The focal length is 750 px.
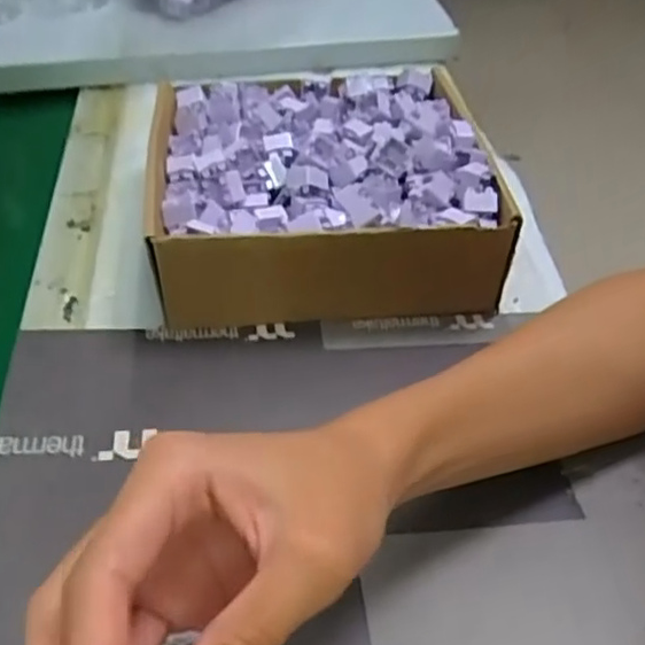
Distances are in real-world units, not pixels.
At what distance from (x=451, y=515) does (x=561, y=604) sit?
0.193ft

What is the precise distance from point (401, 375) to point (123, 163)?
11.75 inches

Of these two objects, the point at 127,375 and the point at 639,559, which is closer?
the point at 639,559

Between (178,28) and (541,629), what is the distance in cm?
63.0

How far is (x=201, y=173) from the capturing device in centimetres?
46.3

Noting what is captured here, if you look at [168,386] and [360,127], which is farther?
[360,127]

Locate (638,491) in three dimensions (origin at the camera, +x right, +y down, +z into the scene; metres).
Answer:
(0.155, 0.083, 0.369)

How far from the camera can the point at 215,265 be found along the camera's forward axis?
1.310 ft

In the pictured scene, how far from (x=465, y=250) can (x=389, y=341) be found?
6.7 centimetres

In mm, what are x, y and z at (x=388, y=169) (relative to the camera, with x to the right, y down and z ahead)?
(41, -94, 462)

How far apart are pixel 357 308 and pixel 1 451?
0.20m

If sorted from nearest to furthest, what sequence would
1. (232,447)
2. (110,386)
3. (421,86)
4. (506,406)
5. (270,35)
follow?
(232,447), (506,406), (110,386), (421,86), (270,35)

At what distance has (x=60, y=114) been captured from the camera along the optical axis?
0.70 m

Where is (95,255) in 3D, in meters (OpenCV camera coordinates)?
(-0.153, -0.045, 0.507)

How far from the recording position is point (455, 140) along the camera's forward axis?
467 mm

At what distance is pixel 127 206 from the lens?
1.774 feet

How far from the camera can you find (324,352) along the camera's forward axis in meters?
0.43

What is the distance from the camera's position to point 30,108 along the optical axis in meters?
0.69

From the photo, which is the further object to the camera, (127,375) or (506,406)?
(127,375)

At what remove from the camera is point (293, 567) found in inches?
8.15

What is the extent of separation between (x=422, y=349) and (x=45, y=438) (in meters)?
0.21

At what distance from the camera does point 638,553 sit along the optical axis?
1.122 ft

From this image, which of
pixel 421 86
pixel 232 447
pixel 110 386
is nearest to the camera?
pixel 232 447
